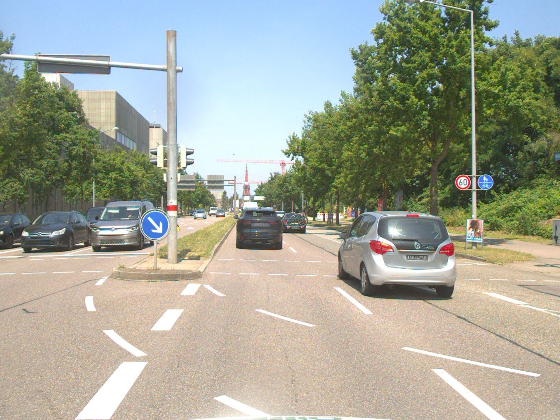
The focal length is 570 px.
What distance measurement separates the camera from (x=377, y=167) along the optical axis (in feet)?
122

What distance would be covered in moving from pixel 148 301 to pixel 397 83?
20332mm

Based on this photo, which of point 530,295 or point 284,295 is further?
point 530,295

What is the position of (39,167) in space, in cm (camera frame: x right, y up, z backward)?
(-1796, 300, -4176)

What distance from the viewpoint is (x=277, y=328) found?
739cm

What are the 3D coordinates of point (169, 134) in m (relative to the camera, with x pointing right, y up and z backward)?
(-3.09, 2.01, -15.66)

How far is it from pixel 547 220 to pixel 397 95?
39.8ft

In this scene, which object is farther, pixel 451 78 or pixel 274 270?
pixel 451 78

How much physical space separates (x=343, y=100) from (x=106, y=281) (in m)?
28.7

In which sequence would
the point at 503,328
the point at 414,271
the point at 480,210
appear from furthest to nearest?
the point at 480,210
the point at 414,271
the point at 503,328

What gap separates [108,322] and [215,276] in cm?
539

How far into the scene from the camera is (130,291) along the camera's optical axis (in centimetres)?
1035

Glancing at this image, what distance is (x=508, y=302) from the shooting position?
402 inches

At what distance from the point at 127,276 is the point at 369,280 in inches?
201

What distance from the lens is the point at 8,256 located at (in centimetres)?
1878

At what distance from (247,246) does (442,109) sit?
1406cm

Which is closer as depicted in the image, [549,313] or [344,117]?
[549,313]

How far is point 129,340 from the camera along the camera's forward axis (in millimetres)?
6523

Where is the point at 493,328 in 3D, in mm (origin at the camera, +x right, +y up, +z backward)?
(2912, -1535, -7777)

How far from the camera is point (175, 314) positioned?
8.12 m

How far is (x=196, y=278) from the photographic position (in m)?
12.3

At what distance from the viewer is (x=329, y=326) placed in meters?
7.64

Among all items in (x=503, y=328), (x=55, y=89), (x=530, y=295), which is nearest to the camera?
(x=503, y=328)
